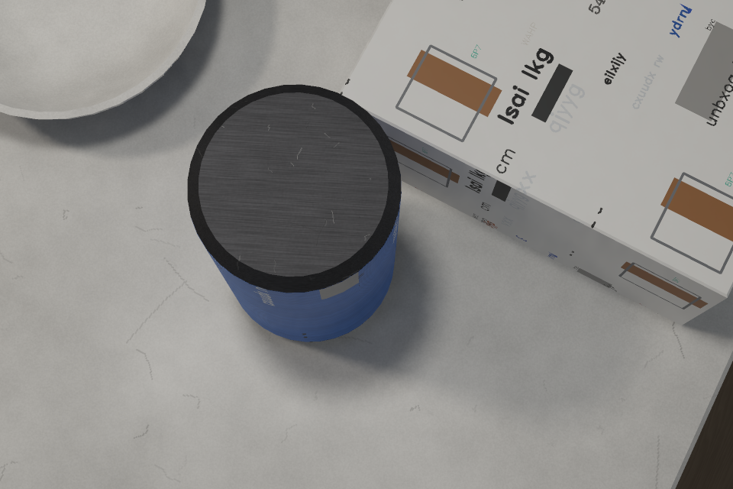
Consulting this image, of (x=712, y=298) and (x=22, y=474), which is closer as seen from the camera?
(x=712, y=298)

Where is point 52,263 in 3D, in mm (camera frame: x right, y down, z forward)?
(-125, 8, 505)

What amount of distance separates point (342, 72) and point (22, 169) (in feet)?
0.45

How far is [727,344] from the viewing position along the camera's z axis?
0.50 meters

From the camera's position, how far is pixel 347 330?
48.6 centimetres

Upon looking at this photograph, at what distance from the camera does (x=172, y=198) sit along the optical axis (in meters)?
0.51

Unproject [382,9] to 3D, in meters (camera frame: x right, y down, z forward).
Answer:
(0.007, -0.098, 0.527)

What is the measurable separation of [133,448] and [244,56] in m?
0.17

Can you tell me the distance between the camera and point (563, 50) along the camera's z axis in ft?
1.48

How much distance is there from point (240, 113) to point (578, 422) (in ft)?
0.63

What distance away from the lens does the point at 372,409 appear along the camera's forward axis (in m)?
0.49

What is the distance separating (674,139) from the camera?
0.45m

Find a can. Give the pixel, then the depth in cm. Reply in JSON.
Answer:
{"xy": [298, 208], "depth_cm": 38.4}

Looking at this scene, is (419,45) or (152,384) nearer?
(419,45)

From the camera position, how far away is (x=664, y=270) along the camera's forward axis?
1.451 feet

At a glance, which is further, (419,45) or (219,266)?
(419,45)

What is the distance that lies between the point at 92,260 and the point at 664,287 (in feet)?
0.73

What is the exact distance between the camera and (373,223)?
38.3cm
